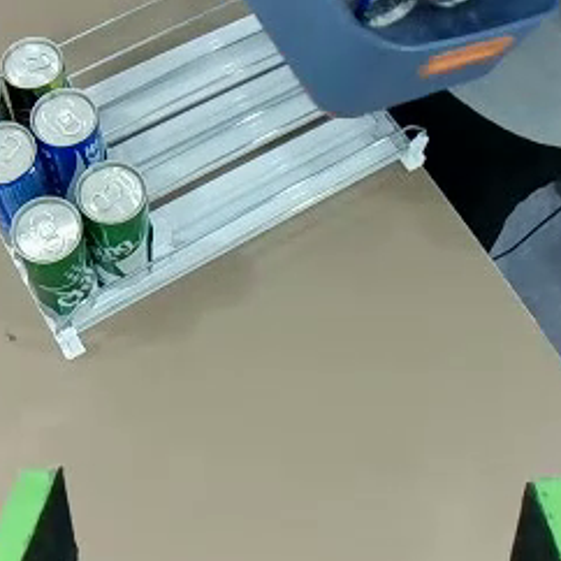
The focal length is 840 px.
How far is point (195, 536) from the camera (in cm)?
64.1
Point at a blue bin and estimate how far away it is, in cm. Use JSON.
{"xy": [360, 68], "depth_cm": 54.3}
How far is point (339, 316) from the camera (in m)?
0.72
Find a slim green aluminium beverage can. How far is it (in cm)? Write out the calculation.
Location: (45, 230)
Opposite edges: (24, 264), (87, 248)
Apparent size = sqrt((87 - 24)^2 + (264 - 248)^2) = 65 px
Actual size: about 4.6 cm
Distance from the camera = focal length * actual size / apparent size = 840 * 4.6 / 65 = 59.4 cm
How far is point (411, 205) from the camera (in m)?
0.77
